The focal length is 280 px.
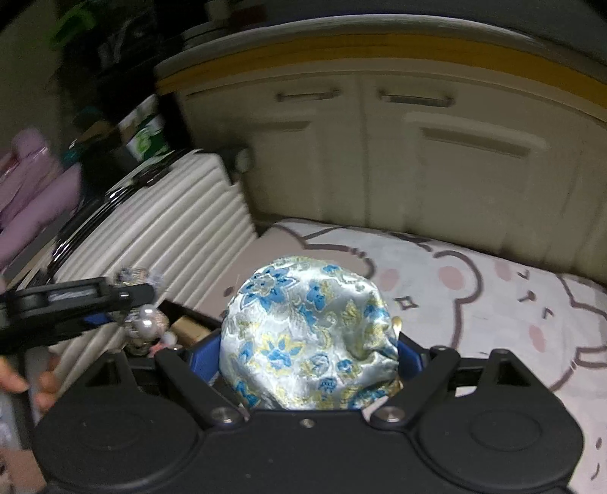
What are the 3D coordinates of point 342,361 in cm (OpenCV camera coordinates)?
(1.3, 3.9, 10.7)

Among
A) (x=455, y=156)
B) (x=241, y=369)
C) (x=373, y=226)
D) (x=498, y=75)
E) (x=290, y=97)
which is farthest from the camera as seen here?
(x=373, y=226)

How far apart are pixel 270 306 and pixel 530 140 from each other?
1.329ft

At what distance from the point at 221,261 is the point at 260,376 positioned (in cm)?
42.9

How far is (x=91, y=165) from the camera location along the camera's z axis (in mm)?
539

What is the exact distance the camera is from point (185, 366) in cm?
7.5

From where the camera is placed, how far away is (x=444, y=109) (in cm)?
31.3

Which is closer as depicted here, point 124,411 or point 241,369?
point 124,411

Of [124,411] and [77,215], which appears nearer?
[124,411]

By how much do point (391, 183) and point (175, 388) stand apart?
445mm

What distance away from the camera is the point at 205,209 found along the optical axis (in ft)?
1.442

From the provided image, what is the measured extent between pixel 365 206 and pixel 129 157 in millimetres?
508

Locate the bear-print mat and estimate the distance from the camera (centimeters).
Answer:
(493,289), 37.9 centimeters

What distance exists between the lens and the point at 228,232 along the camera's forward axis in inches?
19.87

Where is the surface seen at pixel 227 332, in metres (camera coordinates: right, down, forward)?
(-0.035, 0.029, 0.114)

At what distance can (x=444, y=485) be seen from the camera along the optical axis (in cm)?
3.4

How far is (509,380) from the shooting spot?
68 millimetres

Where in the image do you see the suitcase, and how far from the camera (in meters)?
[152, 228], 0.355 meters

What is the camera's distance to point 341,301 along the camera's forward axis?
116mm
